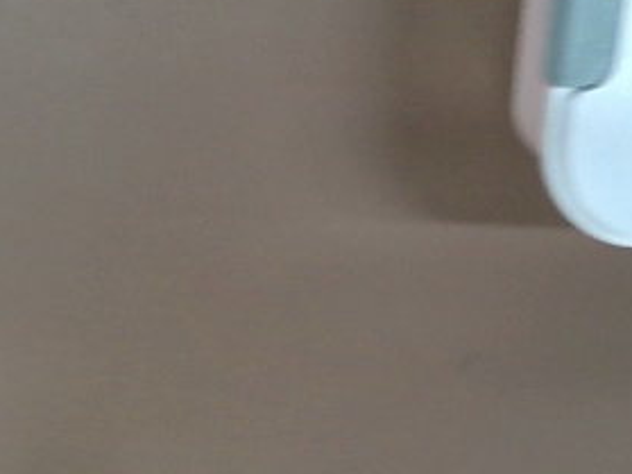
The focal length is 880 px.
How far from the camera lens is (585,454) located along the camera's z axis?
27.41 inches

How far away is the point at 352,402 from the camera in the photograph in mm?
663

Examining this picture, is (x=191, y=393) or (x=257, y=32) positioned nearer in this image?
(x=257, y=32)

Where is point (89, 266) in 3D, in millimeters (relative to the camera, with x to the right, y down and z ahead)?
(-157, 20, 614)

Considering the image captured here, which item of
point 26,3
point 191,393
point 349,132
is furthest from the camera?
point 191,393

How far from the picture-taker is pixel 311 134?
603 millimetres

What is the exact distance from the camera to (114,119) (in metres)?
0.586

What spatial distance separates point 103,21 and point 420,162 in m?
0.233

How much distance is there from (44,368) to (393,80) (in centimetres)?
32.0

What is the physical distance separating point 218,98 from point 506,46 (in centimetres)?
19.9

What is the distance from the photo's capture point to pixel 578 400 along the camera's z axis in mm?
682

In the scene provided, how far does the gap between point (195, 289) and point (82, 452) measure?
15.3 centimetres

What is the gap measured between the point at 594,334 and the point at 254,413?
0.868 feet

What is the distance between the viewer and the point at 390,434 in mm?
674

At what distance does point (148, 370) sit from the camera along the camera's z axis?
0.640 metres

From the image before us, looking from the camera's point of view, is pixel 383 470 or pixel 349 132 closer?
pixel 349 132

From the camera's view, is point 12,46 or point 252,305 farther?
point 252,305

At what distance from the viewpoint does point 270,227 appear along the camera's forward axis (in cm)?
61.8

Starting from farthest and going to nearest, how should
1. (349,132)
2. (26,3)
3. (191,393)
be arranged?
(191,393) → (349,132) → (26,3)

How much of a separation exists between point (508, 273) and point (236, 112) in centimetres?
23.0

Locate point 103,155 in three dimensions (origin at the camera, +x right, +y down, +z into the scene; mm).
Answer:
(-143, -55, 593)

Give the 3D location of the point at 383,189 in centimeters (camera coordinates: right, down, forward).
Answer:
(4.8, -3.3, 61.8)

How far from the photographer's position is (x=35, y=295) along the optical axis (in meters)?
0.616
